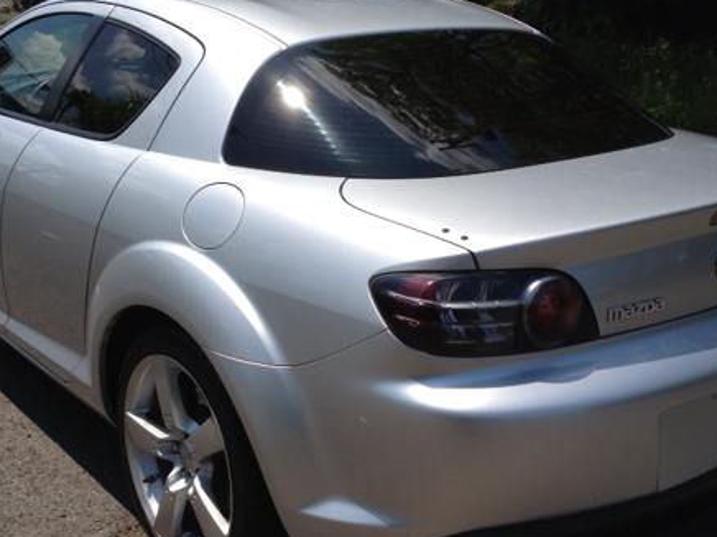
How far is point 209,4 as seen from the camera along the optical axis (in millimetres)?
3411

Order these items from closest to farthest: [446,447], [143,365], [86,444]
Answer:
[446,447] < [143,365] < [86,444]

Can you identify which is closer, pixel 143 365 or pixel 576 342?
pixel 576 342

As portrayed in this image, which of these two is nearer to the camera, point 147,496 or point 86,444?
point 147,496

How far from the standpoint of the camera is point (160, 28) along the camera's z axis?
131 inches

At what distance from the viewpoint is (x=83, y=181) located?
10.6ft

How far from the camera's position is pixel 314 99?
2.88 m

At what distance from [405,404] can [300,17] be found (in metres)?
1.56

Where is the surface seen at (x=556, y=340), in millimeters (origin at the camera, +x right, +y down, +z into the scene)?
(447, 163, 2338)

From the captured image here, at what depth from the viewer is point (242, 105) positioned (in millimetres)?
2919

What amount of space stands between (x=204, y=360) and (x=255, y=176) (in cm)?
51

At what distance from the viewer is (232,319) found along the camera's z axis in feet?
8.36

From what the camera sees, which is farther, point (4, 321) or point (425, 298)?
point (4, 321)

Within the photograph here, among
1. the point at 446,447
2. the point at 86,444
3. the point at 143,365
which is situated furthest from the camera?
the point at 86,444

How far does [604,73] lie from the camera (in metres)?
10.3

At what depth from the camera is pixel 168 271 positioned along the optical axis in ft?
9.01

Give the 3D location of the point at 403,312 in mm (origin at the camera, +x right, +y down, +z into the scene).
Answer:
(100, 98, 2281)

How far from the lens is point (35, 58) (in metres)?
3.90

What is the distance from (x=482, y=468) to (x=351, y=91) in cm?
120

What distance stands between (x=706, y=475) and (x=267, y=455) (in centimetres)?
107

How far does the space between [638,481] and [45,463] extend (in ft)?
7.00

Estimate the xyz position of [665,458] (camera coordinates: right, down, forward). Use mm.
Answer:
(715, 445, 2423)

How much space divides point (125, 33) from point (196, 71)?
52 cm
